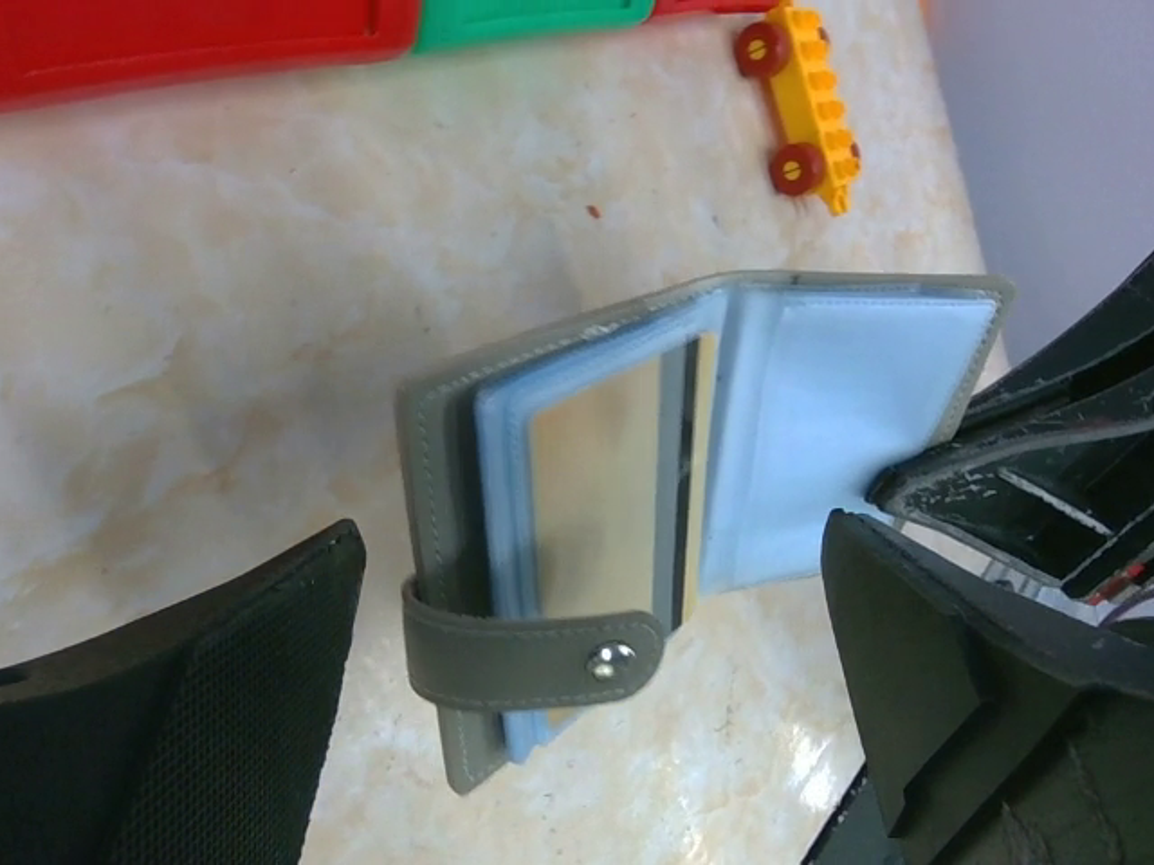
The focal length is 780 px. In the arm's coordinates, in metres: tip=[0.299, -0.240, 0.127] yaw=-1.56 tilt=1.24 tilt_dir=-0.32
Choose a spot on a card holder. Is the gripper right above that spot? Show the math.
Card holder: pixel (641, 446)
Going straight down, the gripper lands at: (568, 537)
Offset right in the picture: about 0.015 m
Offset up in the picture: about 0.020 m
Picture right, in the arm's axes = (cos(yaw), sin(yaw)) = (cos(-1.56), sin(-1.56)) = (0.011, -1.000)
Picture up, in the arm's axes = (-sin(yaw), cos(yaw)) = (1.000, 0.011)
Move = offset right * picture right + offset up * picture up = 0.015 * (0.011, -1.000) + 0.020 * (1.000, 0.011) = (0.020, -0.015) m
New position = tip + move = (0.299, -0.240) + (0.020, -0.015) = (0.319, -0.255) m
Length of the move = sqrt(0.020^2 + (-0.015)^2) = 0.025 m
Lined up (within 0.02 m)? 0.025 >= 0.02, so no
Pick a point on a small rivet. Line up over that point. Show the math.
Small rivet: pixel (610, 658)
Going straight down, the gripper lands at: (568, 537)
Offset right in the picture: about -0.003 m
Offset up in the picture: about -0.023 m
Picture right, in the arm's axes = (cos(yaw), sin(yaw)) = (cos(-1.56), sin(-1.56)) = (0.011, -1.000)
Picture up, in the arm's axes = (-sin(yaw), cos(yaw)) = (1.000, 0.011)
Move = offset right * picture right + offset up * picture up = -0.003 * (0.011, -1.000) + (-0.023) * (1.000, 0.011) = (-0.023, 0.003) m
New position = tip + move = (0.299, -0.240) + (-0.023, 0.003) = (0.276, -0.237) m
Length of the move = sqrt((-0.023)^2 + 0.003^2) = 0.023 m
Already lined up (within 0.02 m)? 0.023 >= 0.02, so no
